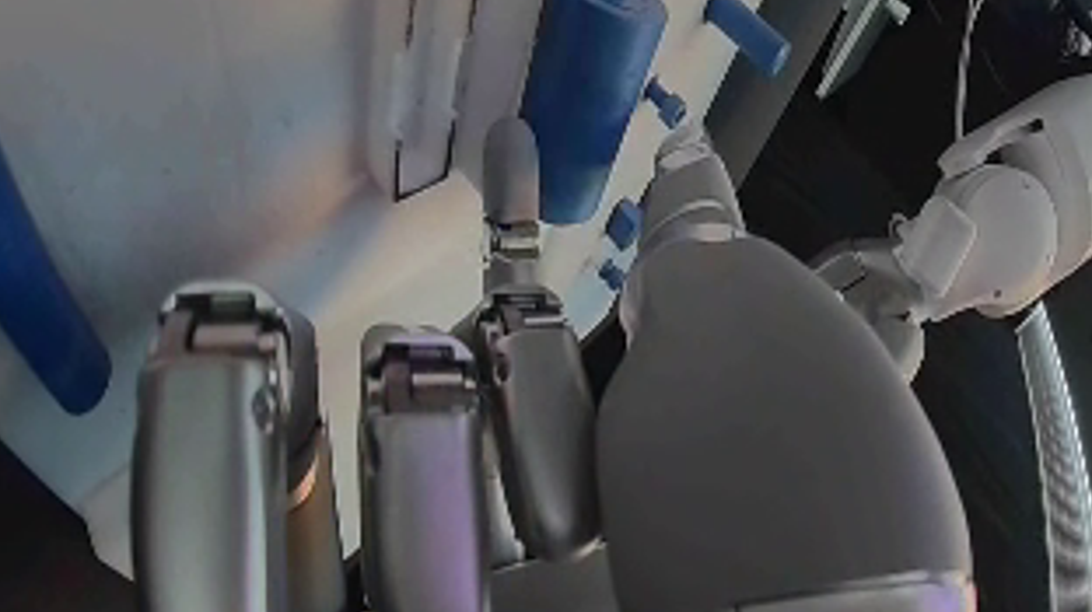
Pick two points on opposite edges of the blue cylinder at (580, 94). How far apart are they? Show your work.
Real size ≈ 2.7 cm
Opposite edges: (531, 80), (632, 109)
Size in pixels = √((632 - 531)² + (109 - 80)²) = 105 px
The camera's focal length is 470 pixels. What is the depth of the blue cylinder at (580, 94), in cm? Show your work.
Depth = focal length × real size / size in pixels = 470 × 2.7 / 105 = 12.1 cm
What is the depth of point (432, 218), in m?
0.16
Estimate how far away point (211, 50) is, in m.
0.07
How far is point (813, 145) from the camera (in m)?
2.22
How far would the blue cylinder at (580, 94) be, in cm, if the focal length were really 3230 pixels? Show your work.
Depth = focal length × real size / size in pixels = 3230 × 2.7 / 105 = 83.1 cm
